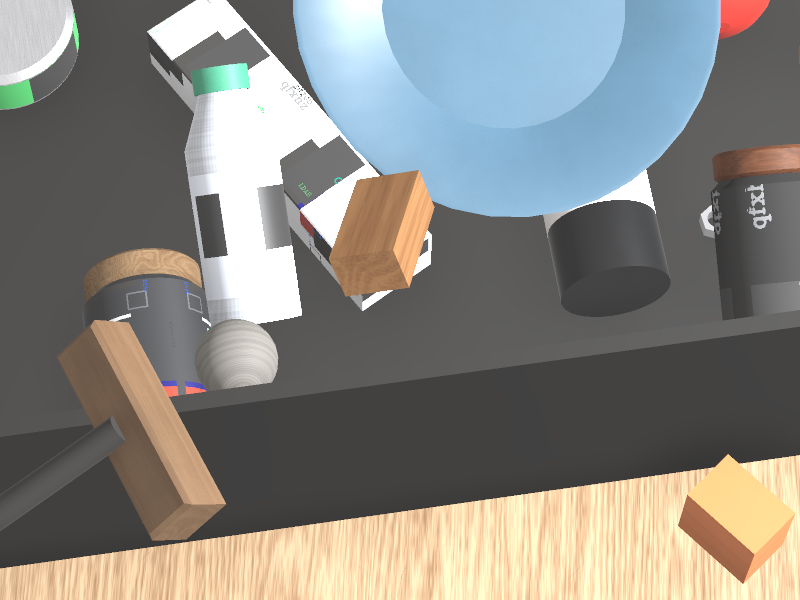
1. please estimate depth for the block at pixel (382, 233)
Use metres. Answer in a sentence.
Relative to the camera, the block at pixel (382, 233) sits at a depth of 1.3 m.
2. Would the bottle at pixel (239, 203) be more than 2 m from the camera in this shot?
no
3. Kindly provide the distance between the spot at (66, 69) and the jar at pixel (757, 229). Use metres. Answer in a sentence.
Between the spot at (66, 69) and the jar at pixel (757, 229), the distance is 0.4 m.
